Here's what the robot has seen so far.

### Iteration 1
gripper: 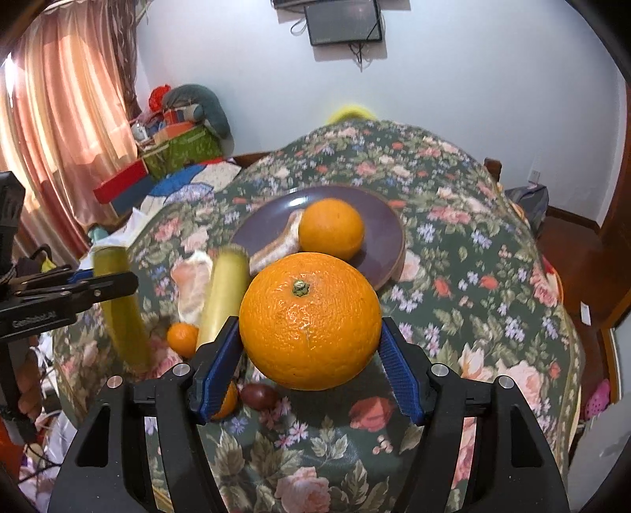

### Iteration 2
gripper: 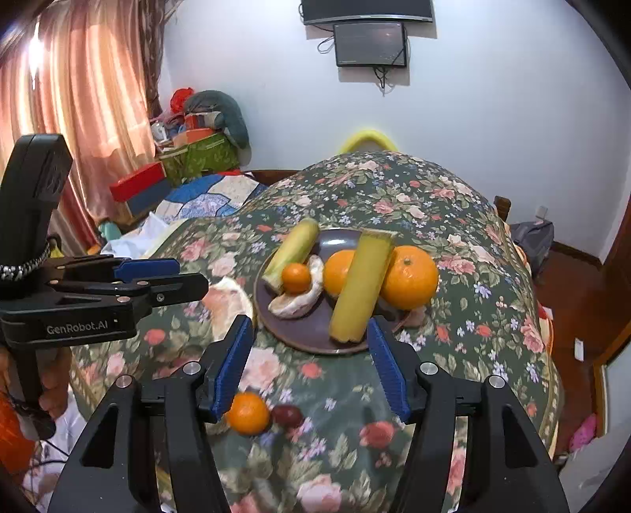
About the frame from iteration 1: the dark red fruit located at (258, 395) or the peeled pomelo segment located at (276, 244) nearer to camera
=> the dark red fruit
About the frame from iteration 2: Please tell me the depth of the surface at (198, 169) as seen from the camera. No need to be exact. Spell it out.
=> one thousand four hundred fourteen millimetres
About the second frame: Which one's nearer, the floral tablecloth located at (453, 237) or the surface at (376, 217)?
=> the floral tablecloth located at (453, 237)
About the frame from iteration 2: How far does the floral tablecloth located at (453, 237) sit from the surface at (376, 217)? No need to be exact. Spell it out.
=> one hundred fifty-six millimetres
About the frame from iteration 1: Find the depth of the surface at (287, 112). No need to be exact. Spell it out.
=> one thousand three hundred forty-four millimetres
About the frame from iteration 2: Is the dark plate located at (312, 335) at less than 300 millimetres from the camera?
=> yes
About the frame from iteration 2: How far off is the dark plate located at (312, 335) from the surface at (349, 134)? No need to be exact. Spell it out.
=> one thousand four hundred seventeen millimetres
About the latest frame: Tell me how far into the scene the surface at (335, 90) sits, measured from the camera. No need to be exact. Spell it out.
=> one thousand one hundred eighty-three millimetres
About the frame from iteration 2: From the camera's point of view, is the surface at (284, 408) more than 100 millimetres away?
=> yes
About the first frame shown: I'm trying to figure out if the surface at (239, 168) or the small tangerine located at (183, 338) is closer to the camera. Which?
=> the small tangerine located at (183, 338)
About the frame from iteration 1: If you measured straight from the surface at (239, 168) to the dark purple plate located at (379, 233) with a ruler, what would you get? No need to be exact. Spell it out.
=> nine hundred eight millimetres
